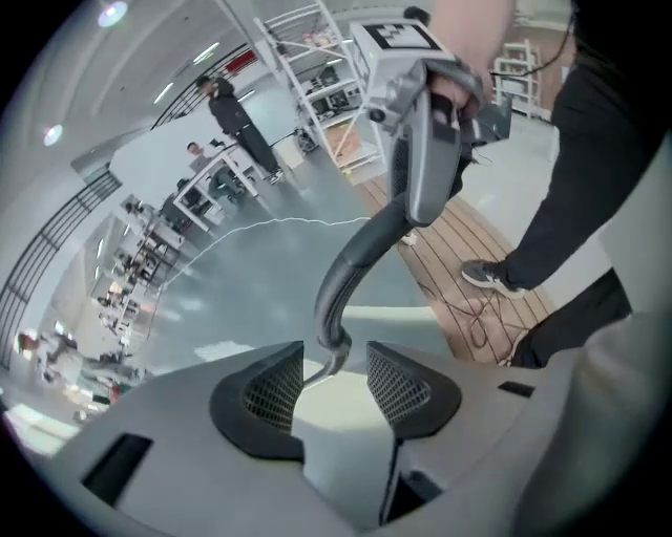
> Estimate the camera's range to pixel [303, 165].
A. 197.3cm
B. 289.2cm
A
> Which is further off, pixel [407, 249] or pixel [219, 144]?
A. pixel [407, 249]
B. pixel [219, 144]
B
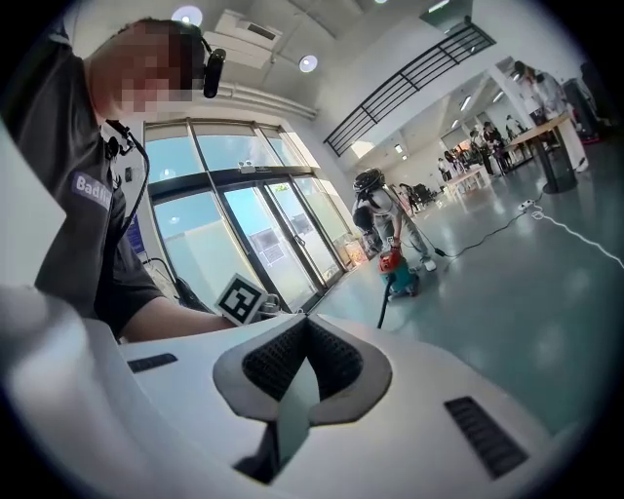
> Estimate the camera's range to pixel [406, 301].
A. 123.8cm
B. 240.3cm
A
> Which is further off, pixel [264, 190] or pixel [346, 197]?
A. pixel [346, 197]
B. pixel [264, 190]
A
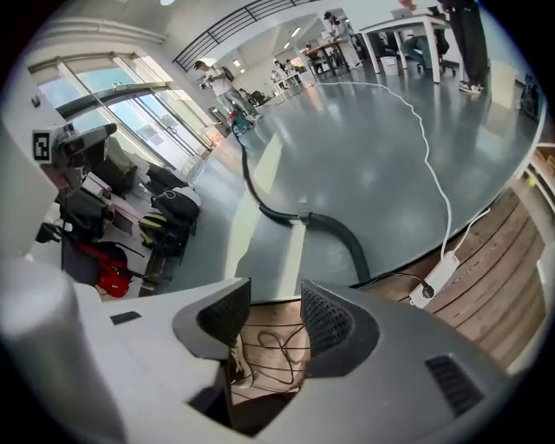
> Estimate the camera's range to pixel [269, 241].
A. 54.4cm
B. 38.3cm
A
